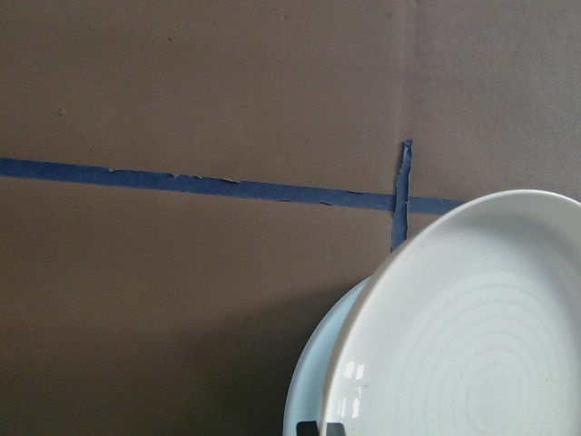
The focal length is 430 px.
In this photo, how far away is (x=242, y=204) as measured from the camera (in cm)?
23.6

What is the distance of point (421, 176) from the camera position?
0.254 metres

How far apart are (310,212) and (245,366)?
9.2cm

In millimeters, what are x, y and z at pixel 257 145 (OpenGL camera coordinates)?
(-18, 45, -239)

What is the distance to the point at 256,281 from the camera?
0.771ft

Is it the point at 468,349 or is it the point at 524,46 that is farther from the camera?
the point at 524,46

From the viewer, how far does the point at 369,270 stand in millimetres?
246

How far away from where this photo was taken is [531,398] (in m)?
0.195

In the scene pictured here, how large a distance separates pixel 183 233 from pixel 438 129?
0.162 meters

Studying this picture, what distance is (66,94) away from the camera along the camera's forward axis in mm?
225

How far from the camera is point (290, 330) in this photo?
0.236 metres

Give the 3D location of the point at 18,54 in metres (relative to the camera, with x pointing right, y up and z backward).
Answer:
(-0.141, 0.089, -0.222)

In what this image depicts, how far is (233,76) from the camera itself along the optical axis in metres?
0.240

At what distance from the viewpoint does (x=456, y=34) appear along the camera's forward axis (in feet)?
0.864

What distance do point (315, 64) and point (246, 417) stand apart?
0.200 meters

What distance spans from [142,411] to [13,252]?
10.5 cm

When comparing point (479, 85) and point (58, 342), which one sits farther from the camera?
point (479, 85)

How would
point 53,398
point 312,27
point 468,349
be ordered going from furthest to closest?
point 312,27 > point 53,398 > point 468,349

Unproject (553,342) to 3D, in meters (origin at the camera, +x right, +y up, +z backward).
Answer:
(0.121, -0.054, -0.196)

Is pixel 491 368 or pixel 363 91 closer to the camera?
pixel 491 368

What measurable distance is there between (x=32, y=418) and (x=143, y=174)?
0.134 m

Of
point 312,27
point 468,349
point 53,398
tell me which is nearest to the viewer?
point 468,349

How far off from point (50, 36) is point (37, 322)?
5.87 inches
